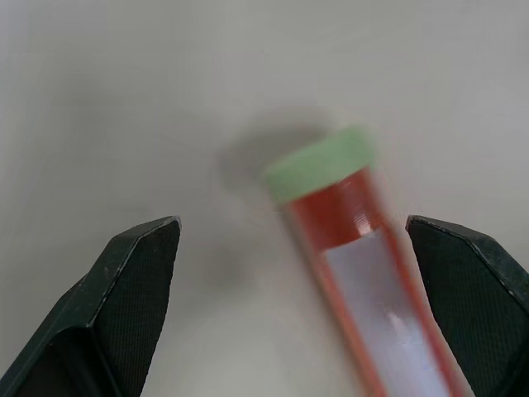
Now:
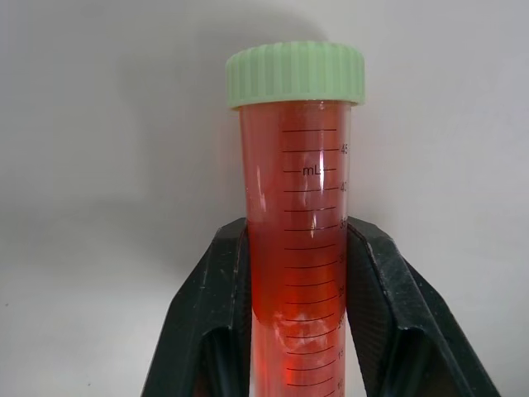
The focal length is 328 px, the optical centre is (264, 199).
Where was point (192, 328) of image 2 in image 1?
on the gripper
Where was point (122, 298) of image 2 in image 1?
out of view
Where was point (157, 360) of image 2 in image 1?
on the gripper
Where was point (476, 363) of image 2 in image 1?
on the gripper
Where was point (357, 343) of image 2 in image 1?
on the gripper
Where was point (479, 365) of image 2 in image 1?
on the gripper
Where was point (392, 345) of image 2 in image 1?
on the gripper
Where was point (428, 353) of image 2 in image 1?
on the gripper
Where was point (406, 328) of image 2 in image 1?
on the gripper
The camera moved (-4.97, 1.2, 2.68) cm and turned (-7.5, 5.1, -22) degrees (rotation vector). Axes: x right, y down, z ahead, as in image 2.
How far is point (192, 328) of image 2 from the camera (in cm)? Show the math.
Match in image 1: it moves with the camera, so can't triangulate
Depth by eye ≈ 5.8 cm
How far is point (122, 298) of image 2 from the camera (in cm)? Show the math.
Match in image 1: out of view, so can't triangulate
Depth by eye ≈ 11.1 cm
